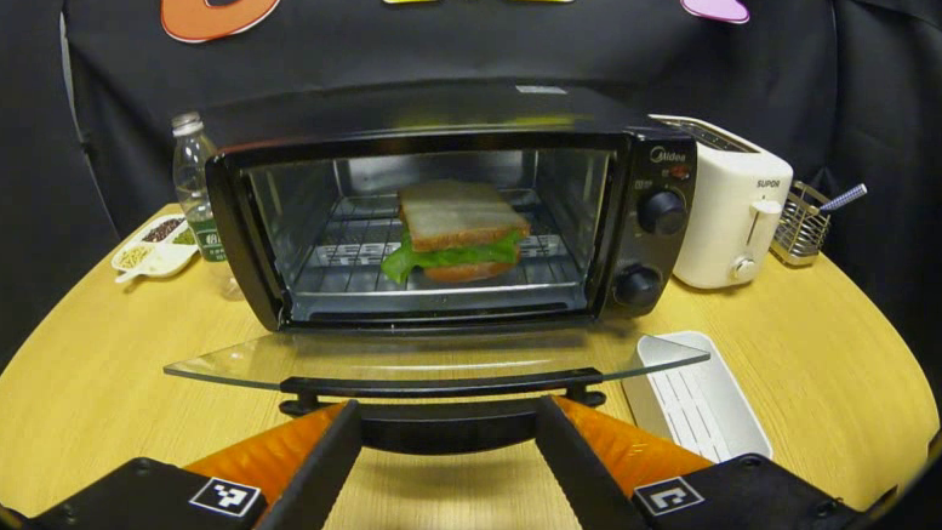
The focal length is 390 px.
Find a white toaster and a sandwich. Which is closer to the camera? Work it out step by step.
White toaster: at (741, 175), depth ≈ 26.6 cm
Sandwich: at (466, 229), depth ≈ 29.3 cm
Depths: 26.6 < 29.3
Closer to the camera: white toaster
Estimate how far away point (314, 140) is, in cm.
21.2
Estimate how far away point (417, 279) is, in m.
0.304
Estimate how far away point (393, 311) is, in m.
0.295
